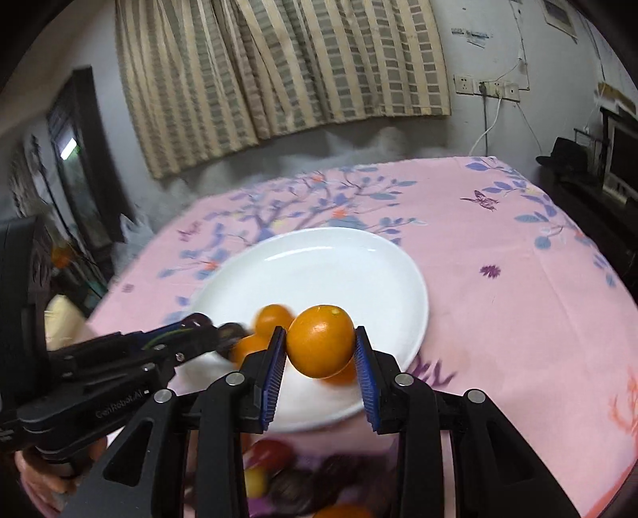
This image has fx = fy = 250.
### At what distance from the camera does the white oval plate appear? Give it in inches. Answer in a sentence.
It's roughly 11 inches from the lens.

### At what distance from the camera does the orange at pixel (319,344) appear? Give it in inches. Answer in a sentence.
It's roughly 4 inches from the lens.

